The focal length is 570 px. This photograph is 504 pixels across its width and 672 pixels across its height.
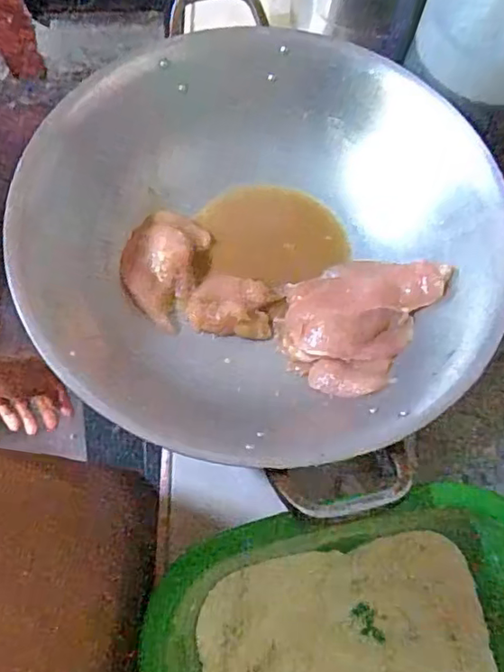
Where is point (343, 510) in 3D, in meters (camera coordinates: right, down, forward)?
(0.063, 0.120, 0.391)

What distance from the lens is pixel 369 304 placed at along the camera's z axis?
0.541 metres

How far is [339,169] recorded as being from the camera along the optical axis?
24.13 inches

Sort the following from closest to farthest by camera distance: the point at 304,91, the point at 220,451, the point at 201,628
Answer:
the point at 220,451 → the point at 201,628 → the point at 304,91

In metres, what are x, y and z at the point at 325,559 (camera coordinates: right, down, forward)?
(0.064, 0.197, 0.501)

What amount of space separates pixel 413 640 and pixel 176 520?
23.3 cm

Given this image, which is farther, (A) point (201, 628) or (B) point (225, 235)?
(B) point (225, 235)

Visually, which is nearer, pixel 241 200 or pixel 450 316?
pixel 450 316

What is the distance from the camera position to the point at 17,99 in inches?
70.35

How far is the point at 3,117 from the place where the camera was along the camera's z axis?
1839mm

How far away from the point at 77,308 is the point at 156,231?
0.137 meters

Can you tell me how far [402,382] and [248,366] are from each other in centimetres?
14.8

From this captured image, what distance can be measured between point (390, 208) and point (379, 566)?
349 mm

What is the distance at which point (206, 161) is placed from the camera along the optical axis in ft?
1.997

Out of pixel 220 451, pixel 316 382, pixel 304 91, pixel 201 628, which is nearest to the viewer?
pixel 220 451

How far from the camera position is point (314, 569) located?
0.496m

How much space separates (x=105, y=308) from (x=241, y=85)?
0.919 ft

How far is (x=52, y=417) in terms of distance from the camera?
71.6 cm

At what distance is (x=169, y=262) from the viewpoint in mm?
582

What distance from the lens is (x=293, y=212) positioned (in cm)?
61.8

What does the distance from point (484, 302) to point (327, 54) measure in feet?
0.983

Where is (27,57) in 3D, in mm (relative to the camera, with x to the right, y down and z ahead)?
(-658, -817, 1658)

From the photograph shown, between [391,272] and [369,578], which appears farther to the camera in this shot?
[391,272]
